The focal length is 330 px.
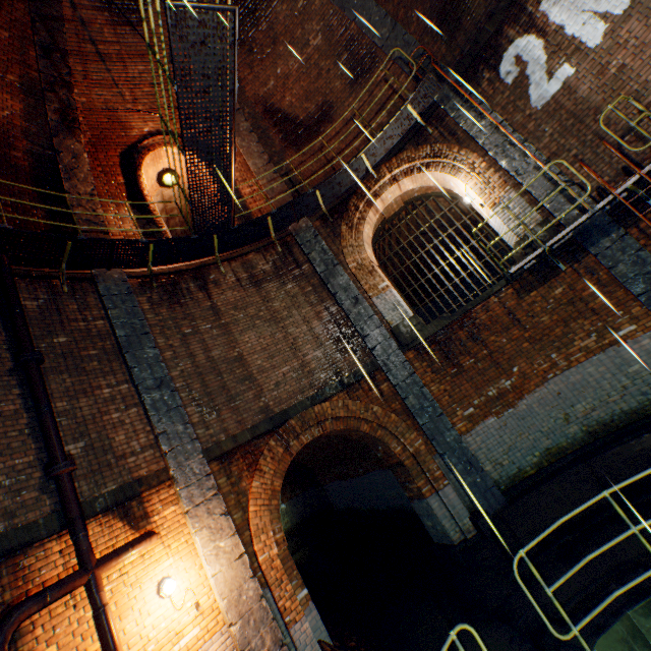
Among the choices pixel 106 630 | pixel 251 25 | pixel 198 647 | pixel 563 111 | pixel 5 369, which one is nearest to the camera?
pixel 106 630

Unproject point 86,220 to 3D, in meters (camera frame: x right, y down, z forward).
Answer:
(-5.99, -2.64, 8.17)

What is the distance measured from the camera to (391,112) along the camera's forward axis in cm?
978

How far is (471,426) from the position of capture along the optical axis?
814 cm

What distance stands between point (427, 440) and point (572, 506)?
2.99 metres

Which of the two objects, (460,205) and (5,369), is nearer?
(5,369)

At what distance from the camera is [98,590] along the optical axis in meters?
4.40

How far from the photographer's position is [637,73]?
6.25 meters

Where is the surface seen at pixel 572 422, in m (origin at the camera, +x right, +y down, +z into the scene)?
(5.73, 2.26, 7.56)

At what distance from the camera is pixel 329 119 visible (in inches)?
413

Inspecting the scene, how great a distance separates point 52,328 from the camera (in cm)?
649

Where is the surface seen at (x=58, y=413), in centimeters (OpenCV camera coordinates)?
(-466, 154, 568)

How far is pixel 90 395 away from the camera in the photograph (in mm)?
6203

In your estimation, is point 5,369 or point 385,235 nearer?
point 5,369

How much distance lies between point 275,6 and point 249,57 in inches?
58.7

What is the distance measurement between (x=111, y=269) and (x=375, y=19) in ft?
32.4

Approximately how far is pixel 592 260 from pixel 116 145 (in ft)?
41.6

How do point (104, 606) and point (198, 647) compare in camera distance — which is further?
point (198, 647)

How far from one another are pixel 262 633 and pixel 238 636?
428 mm

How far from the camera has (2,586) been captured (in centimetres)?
408

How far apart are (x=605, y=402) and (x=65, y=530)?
10.6 m

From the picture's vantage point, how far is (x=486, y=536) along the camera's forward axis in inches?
272

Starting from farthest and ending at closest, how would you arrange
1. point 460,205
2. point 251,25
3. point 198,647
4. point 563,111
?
point 460,205
point 251,25
point 563,111
point 198,647
